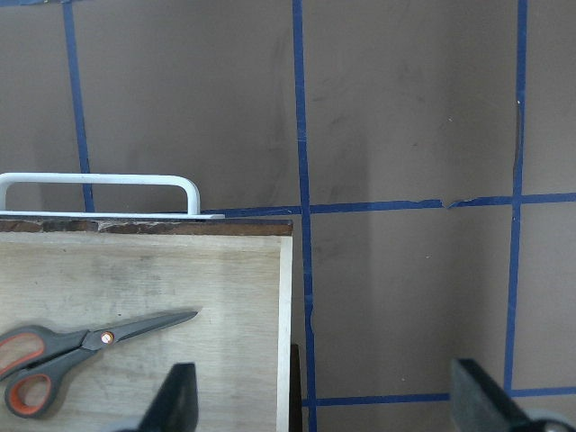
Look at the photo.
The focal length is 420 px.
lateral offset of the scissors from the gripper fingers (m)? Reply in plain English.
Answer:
The left/right gap between the gripper fingers and the scissors measures 0.222 m left.
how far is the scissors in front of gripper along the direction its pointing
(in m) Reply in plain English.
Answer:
Along where the gripper points, the separation between its tips and the scissors is 0.185 m.
